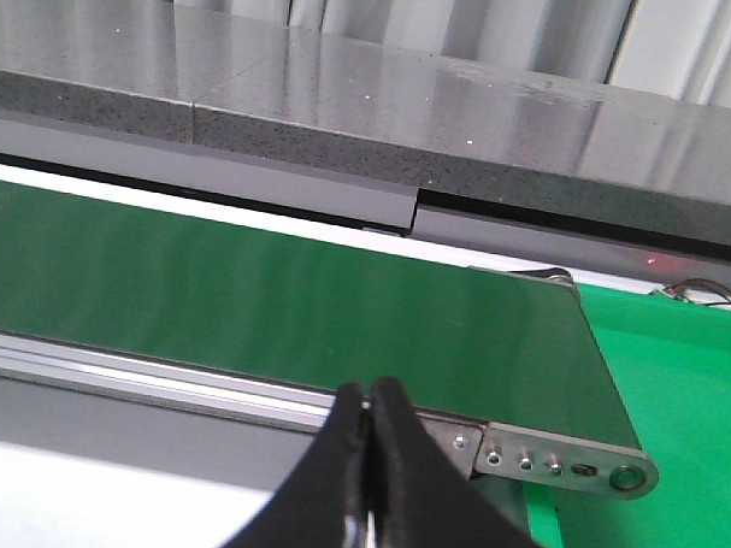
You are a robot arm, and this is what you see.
How far is the spot at (355, 187) to the spot at (76, 348)? [mm] Leave out the unit. 354
distance from camera to the spot at (76, 348)? [mm] Leave out the unit. 281
I want to know how far the spot at (335, 319) is from the spot at (366, 208). [mm] Leave out the unit. 286
